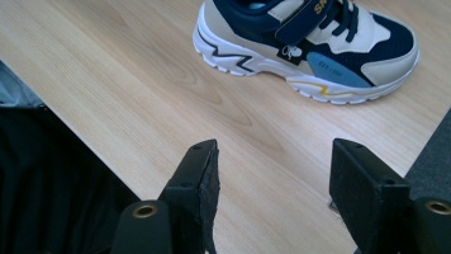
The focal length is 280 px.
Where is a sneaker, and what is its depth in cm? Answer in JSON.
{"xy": [297, 33], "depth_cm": 22.0}
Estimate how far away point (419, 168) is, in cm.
94.3
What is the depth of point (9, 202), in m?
0.268
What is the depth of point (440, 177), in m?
0.930
